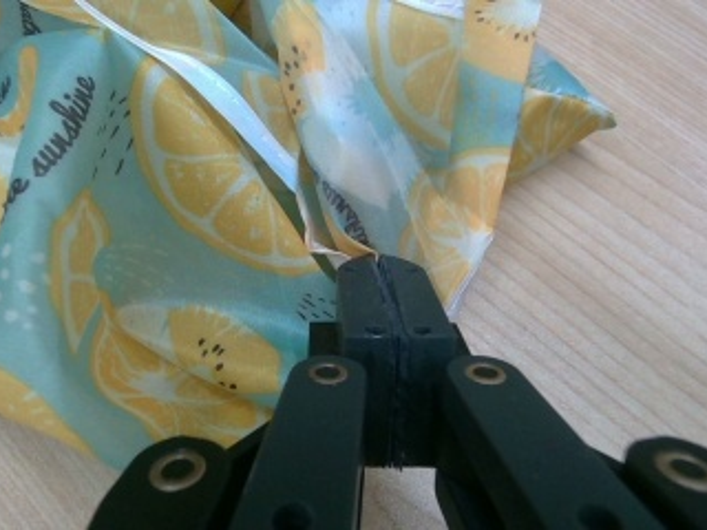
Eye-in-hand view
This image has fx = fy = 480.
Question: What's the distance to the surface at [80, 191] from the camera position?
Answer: about 10.4 centimetres

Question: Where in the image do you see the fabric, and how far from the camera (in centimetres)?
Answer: [202, 186], 10.8 centimetres

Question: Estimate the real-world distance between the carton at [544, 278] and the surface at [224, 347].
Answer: can't see any carton

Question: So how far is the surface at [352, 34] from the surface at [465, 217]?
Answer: about 5.2 centimetres

